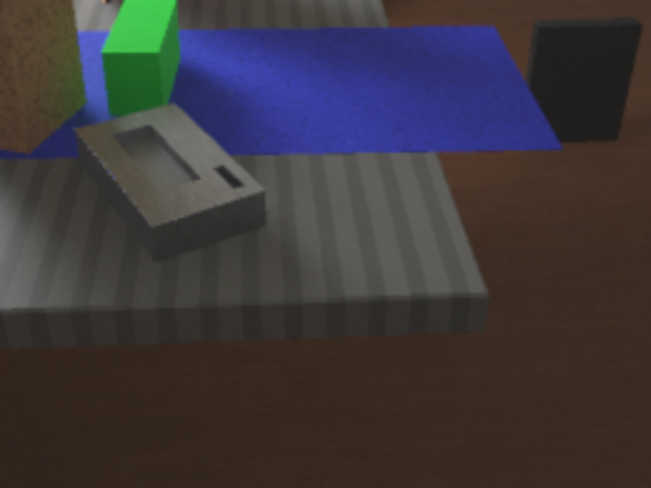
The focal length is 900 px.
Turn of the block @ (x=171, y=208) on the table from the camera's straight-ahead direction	33°
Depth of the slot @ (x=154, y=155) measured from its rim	0.9 cm
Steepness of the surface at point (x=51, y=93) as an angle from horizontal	90°
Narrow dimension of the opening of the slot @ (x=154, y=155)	2.8 cm
